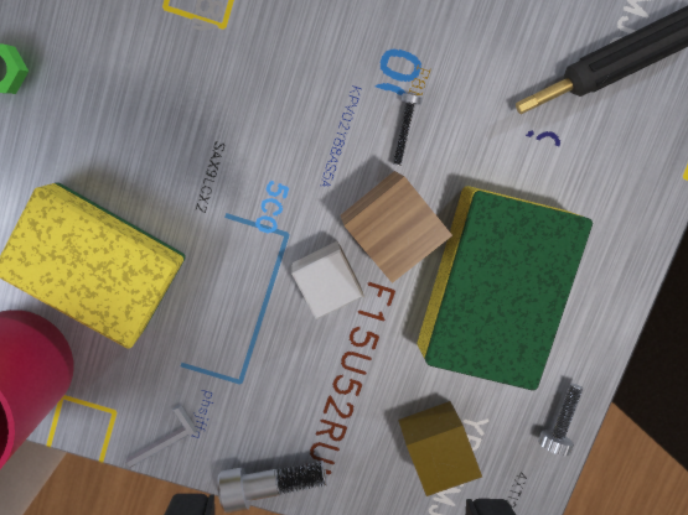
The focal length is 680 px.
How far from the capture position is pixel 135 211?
38.9 cm

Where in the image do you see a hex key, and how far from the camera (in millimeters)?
(167, 440), 413 millimeters

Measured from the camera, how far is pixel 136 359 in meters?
0.407

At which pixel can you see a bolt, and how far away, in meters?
(405,125), 0.382 meters

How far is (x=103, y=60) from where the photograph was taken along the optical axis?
14.64 inches

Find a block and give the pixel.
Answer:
[326, 280]

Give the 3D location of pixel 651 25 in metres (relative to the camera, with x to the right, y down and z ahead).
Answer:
(0.163, -0.124, 0.374)

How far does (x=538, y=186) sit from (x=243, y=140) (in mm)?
171

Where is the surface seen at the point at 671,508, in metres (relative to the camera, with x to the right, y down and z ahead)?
(0.559, 0.430, 1.221)

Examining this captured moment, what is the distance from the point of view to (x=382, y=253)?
36.2 centimetres

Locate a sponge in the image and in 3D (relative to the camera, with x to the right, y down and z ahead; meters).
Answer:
(502, 287), at (0.085, 0.016, 0.377)

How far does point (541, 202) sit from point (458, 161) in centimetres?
5.4

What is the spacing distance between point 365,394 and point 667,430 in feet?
2.044

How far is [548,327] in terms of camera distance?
1.257 feet

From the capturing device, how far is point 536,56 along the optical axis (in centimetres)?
38.6

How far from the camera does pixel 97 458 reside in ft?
1.373

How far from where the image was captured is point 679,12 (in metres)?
0.373

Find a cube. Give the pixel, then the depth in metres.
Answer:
[439, 448], 0.393 metres
